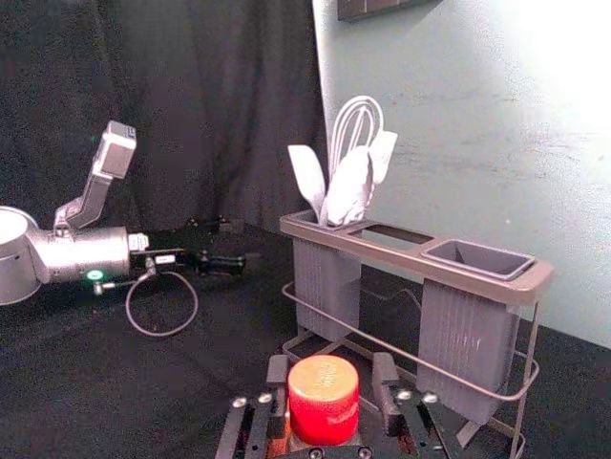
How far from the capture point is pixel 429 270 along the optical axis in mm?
263

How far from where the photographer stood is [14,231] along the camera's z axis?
0.378m

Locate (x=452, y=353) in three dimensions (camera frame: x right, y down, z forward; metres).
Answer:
(0.108, 0.090, 0.275)

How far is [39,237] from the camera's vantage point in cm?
39.1

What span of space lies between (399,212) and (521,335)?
532mm

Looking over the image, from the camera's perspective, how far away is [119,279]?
1.434 ft

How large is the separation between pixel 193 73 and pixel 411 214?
1.979 ft

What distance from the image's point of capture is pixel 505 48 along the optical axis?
2.215 ft

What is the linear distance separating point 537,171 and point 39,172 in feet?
3.076

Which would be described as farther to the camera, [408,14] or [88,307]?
[408,14]

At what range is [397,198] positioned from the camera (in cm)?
94.7

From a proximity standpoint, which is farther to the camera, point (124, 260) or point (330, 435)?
point (124, 260)

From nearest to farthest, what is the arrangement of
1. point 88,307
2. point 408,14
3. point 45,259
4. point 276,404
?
point 276,404 → point 45,259 → point 88,307 → point 408,14

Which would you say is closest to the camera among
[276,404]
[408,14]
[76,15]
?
[276,404]

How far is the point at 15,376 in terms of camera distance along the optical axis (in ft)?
1.349

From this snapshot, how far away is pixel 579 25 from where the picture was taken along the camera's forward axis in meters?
0.593

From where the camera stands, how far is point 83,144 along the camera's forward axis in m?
0.734

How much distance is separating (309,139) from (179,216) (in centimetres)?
38.1

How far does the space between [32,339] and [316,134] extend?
29.22 inches

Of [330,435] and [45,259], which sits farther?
[45,259]

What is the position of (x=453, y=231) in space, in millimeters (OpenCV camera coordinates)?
(342, 4, 859)

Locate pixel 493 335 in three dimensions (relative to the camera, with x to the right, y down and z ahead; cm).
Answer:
(12.6, 7.0, 25.0)

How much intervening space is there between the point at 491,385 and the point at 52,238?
428 mm
